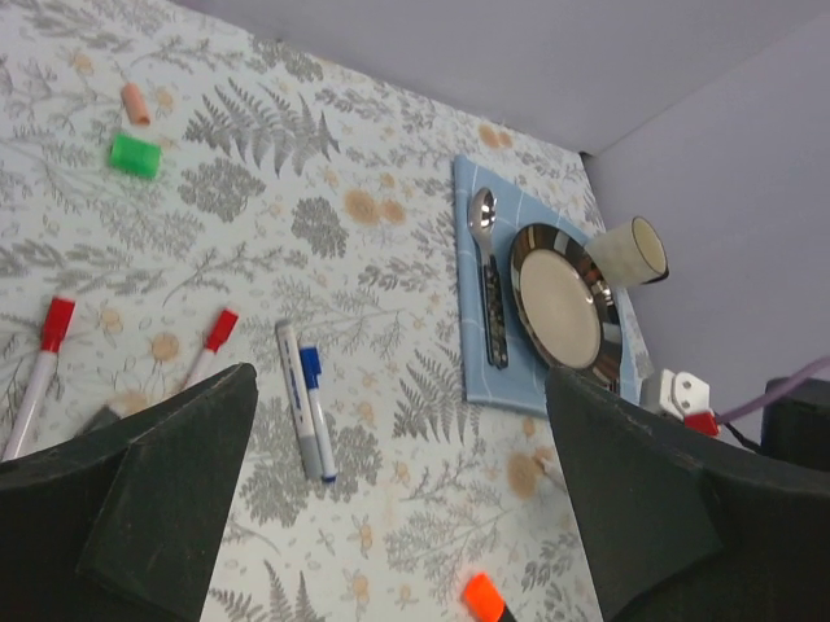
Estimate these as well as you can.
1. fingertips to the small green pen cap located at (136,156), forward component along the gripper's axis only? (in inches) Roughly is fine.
9 inches along the approach axis.
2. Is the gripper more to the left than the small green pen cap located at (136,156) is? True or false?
False.
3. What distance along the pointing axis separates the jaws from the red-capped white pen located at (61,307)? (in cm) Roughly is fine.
11 centimeters or so.
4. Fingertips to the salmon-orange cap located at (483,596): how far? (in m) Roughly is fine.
roughly 0.35 meters
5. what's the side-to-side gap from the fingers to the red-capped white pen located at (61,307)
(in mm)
Best guess: 204 millimeters to the left.
